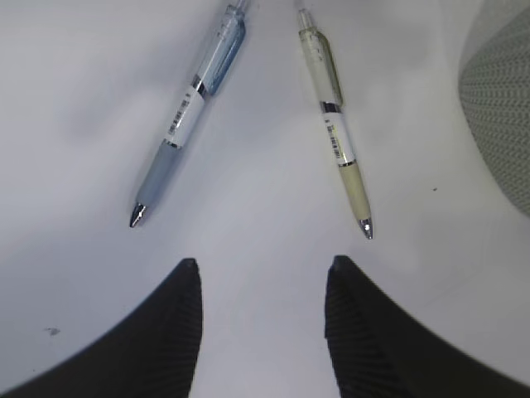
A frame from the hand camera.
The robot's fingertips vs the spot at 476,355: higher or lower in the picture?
The robot's fingertips are higher in the picture.
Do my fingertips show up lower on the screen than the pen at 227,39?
Yes.
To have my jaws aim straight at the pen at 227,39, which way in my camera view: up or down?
Direction: up.
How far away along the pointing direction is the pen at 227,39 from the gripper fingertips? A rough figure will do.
0.14 meters along the approach axis.
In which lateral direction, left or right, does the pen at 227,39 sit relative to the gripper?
Left for the pen at 227,39.
